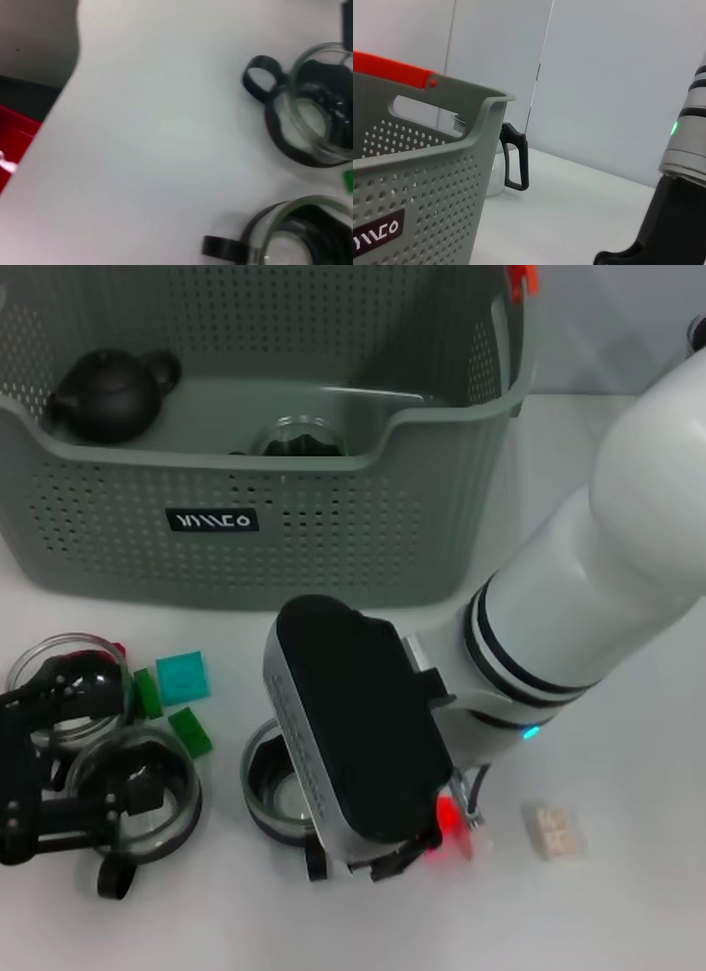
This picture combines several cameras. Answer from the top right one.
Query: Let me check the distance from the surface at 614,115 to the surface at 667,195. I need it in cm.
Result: Somewhere around 65.8 centimetres.
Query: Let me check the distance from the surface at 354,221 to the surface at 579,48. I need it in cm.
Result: Somewhere around 79.5 centimetres.
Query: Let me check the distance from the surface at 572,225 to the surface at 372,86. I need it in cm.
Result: Somewhere around 34.5 centimetres.
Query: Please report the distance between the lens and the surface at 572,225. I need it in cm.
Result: Looks like 62.1 centimetres.
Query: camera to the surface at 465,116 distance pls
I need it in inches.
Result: It's about 17.5 inches away.
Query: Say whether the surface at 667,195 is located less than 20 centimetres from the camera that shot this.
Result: Nope.
